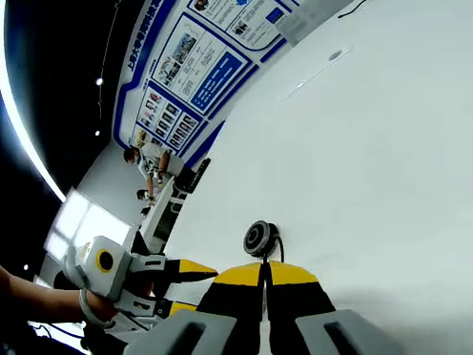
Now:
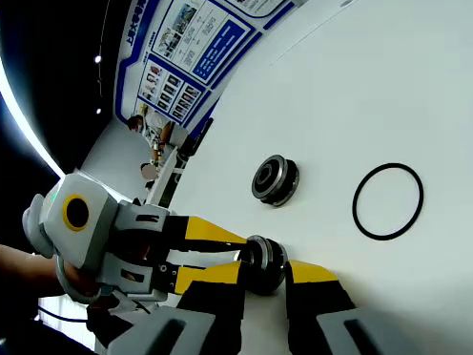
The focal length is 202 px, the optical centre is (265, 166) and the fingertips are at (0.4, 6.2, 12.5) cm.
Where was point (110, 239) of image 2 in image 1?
[126, 278]
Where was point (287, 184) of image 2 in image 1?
[270, 244]
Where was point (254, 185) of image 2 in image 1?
[245, 243]
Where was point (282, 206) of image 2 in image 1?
[267, 257]
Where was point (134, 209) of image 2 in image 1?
[143, 258]
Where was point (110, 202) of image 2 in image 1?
[126, 255]
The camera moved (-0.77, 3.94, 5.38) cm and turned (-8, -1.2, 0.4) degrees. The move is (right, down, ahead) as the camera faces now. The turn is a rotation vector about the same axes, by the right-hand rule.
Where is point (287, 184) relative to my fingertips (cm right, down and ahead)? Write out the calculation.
Match in image 1: (270, 244)
Lens distortion: too large to triangulate
Depth ≈ 15.8 cm
Right of the camera = (x - centre x) × depth / focal length = (287 - 265) × 15.8 / 202 = 1.7 cm
Down from the camera = (y - centre y) × depth / focal length = (184 - 166) × 15.8 / 202 = 1.4 cm
Offset = (right, down, depth) - fingertips = (1.7, 1.4, 15.8) - (0.4, 6.2, 12.5) = (1.3, -4.8, 3.3) cm
Between the fingers? no
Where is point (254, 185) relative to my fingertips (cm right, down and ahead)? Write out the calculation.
Match in image 1: (245, 243)
Lens distortion: too large to triangulate
Depth ≈ 17.9 cm
Right of the camera = (x - centre x) × depth / focal length = (254 - 265) × 17.9 / 202 = -1.0 cm
Down from the camera = (y - centre y) × depth / focal length = (185 - 166) × 17.9 / 202 = 1.7 cm
Offset = (right, down, depth) - fingertips = (-1.0, 1.7, 17.9) - (0.4, 6.2, 12.5) = (-1.4, -4.5, 5.4) cm
Between the fingers? no
